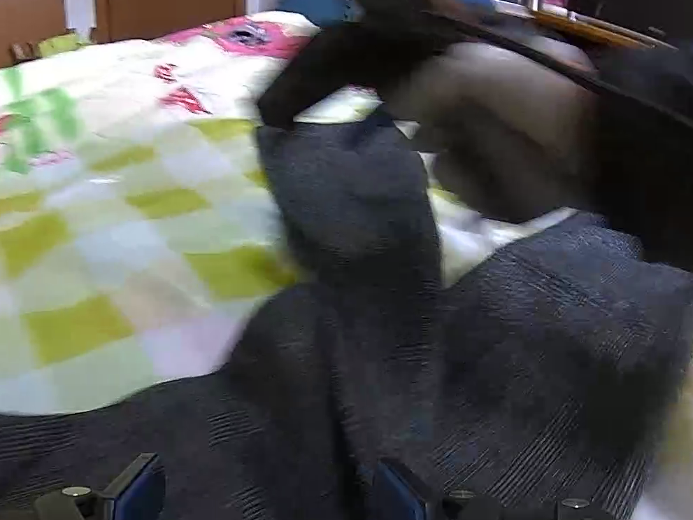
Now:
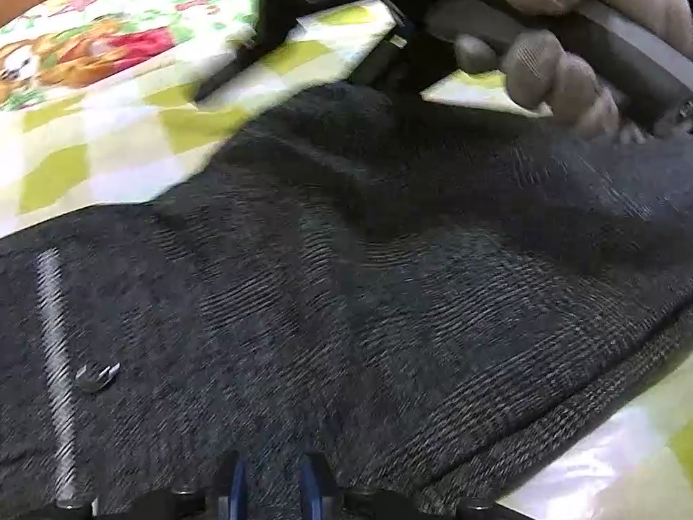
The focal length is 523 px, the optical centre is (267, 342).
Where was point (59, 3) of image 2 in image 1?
out of view
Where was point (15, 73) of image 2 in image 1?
out of view
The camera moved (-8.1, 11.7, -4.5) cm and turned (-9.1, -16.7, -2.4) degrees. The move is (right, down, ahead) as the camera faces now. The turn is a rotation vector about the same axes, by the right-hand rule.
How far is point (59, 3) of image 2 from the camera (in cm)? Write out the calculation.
In image 1: out of view, so can't triangulate
Estimated depth ≈ 84.2 cm
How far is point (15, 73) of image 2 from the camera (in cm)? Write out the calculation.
In image 1: out of view, so can't triangulate
Estimated depth ≈ 59.5 cm
